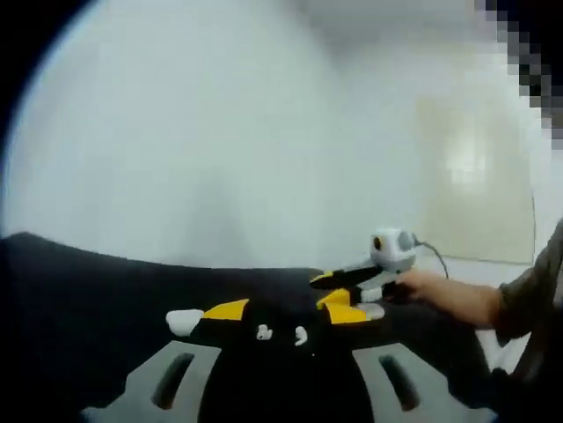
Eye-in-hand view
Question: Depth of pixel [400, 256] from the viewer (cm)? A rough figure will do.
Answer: ~24 centimetres

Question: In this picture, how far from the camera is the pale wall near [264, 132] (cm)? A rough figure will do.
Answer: ~61 centimetres

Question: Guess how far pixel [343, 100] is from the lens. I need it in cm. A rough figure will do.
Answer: ~87 centimetres

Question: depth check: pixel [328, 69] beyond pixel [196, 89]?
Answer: yes

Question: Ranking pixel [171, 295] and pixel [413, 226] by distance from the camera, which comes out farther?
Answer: pixel [413, 226]

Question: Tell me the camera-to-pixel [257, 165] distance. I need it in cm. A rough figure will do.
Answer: ~61 centimetres

